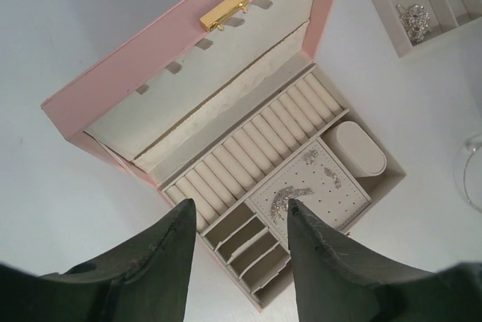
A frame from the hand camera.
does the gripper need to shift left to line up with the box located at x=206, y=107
yes

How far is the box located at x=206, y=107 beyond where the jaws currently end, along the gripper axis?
approximately 0.157m

